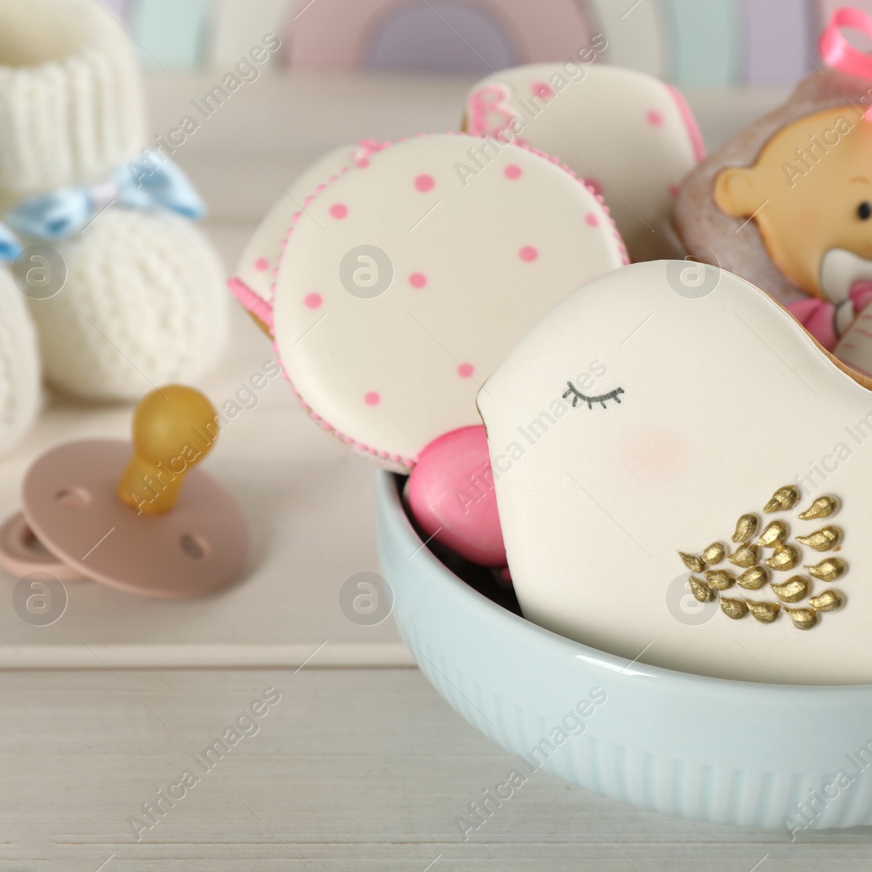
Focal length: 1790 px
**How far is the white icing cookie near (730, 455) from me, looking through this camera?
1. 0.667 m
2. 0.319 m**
2

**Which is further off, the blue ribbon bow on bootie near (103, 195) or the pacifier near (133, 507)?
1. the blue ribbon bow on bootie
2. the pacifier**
1

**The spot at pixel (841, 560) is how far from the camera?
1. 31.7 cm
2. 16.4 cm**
1

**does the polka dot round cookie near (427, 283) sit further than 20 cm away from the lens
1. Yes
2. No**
1

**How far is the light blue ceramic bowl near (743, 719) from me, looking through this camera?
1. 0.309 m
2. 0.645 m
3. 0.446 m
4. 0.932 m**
1

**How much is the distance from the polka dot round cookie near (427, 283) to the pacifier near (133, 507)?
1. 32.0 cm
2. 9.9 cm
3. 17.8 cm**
2

